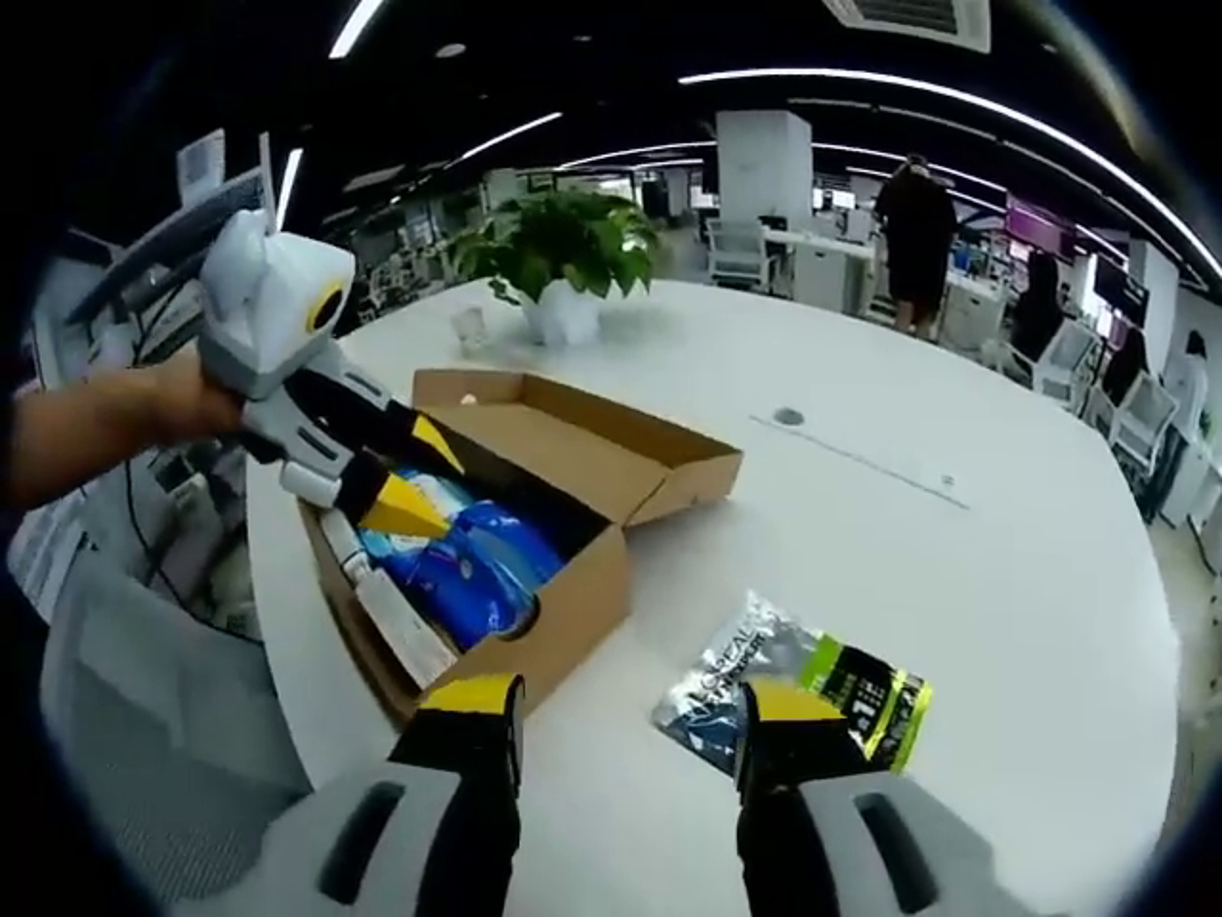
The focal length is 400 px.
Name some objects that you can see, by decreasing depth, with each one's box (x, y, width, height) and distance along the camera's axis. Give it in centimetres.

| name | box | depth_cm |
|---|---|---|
| white office chair | [706, 220, 63, 70] | 273.9 |
| white office chair | [861, 233, 36, 92] | 230.4 |
| green potted plant | [451, 189, 208, 157] | 55.9 |
| brown cardboard box | [302, 371, 441, 351] | 32.4 |
| blue plastic package | [359, 470, 204, 181] | 25.5 |

